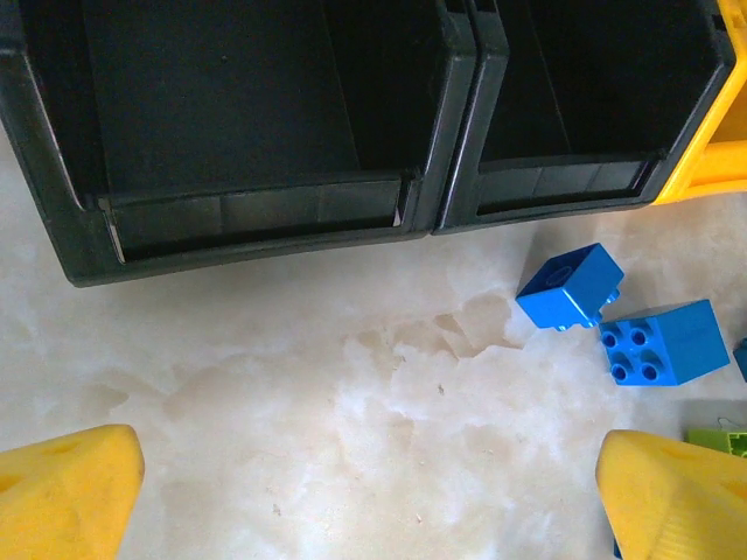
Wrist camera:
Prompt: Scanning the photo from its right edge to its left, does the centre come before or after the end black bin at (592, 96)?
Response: after

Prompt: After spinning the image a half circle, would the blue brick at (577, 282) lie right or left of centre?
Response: left

